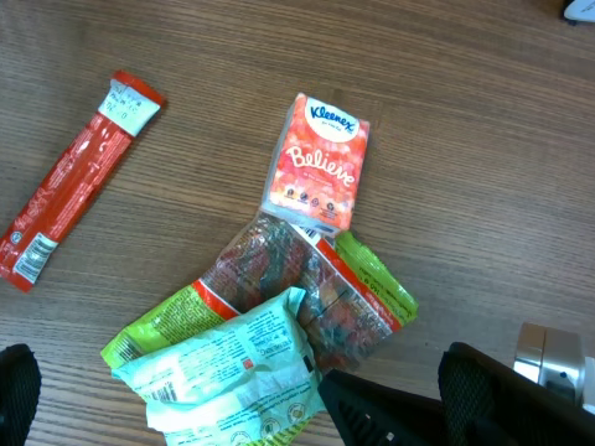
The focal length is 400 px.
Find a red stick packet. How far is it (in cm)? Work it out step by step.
Location: (15, 258)
Opposite edges: (4, 277), (143, 83)
Size in pixels = sqrt((143 - 4)^2 + (277 - 83)^2) = 239 px
Actual size ≈ 15.2 cm
Depth = focal length * actual size / size in pixels = 400 * 15.2 / 239 = 25.4 cm
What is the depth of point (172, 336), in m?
0.262
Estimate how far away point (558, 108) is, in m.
0.292
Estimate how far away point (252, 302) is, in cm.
25.9
